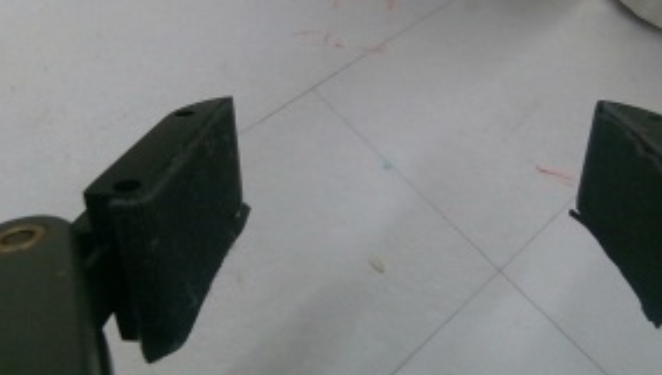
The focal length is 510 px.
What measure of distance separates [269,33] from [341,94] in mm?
41

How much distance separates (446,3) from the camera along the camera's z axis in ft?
0.68

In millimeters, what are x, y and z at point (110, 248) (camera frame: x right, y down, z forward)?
(-32, 9, 78)

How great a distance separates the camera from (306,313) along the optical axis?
0.15 m

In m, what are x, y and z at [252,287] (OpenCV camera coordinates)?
(-0.023, 0.029, 0.152)

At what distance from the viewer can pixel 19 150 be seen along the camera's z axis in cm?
17.7

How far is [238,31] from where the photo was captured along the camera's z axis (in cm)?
20.2

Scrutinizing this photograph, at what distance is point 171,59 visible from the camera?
0.20 m

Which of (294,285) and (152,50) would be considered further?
(152,50)

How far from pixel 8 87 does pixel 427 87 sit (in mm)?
151

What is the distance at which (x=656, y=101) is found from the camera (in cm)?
18.2

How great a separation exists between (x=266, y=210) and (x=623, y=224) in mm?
105

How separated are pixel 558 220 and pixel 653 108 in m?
0.07

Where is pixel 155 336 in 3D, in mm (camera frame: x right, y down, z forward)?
(-27, 23, 81)

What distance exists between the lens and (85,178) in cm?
17.2

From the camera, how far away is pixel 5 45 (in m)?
0.20

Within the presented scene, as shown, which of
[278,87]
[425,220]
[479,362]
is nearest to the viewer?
[479,362]

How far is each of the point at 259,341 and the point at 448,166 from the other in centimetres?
8.2

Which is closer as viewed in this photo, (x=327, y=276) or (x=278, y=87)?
(x=327, y=276)

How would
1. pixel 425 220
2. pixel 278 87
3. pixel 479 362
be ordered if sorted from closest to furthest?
1. pixel 479 362
2. pixel 425 220
3. pixel 278 87

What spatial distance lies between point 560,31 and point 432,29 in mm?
54

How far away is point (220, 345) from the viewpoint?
144 millimetres

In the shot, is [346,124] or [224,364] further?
[346,124]
